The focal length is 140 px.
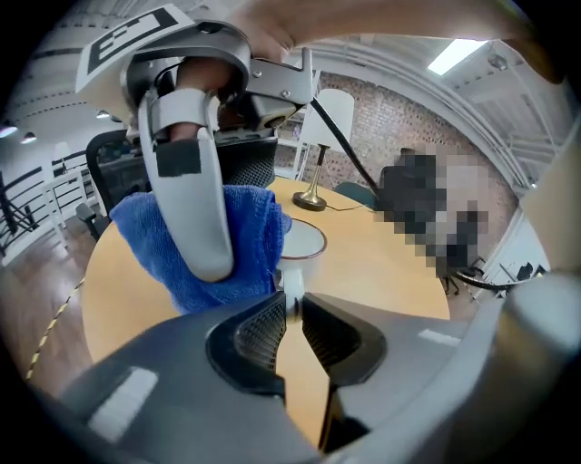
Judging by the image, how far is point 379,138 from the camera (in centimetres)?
169.5

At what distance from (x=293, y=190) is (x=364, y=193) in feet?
2.56

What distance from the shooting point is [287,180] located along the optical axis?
2.552ft

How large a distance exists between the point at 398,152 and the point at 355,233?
7.618 ft

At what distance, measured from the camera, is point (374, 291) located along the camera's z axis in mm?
211

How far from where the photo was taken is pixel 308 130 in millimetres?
349

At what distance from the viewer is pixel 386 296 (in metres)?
0.20

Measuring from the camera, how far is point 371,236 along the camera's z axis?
396mm

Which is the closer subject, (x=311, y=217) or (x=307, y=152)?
(x=311, y=217)

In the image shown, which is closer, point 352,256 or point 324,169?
point 352,256

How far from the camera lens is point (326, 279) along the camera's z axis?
219 millimetres

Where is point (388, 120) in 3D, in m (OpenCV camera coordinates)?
(1.474, -1.657, 1.524)

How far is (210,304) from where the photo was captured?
94mm

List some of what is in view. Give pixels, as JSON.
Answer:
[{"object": "blue cloth", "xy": [241, 244]}, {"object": "mug", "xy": [304, 242]}]

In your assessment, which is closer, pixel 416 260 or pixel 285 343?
pixel 285 343

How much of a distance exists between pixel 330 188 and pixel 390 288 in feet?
7.38

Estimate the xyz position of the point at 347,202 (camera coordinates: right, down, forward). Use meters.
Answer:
(0.275, -0.129, 0.653)

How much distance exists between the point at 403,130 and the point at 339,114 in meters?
2.34
